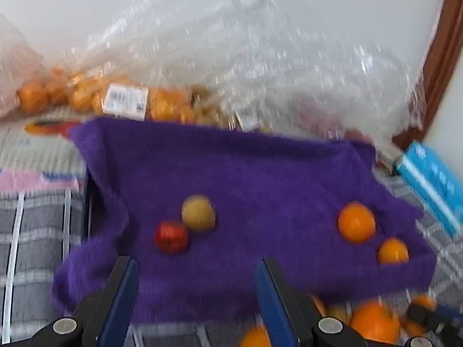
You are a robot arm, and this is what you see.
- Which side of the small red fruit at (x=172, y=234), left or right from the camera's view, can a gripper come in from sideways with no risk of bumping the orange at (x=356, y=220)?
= left
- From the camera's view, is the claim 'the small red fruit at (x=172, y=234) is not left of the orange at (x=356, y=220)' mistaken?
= yes
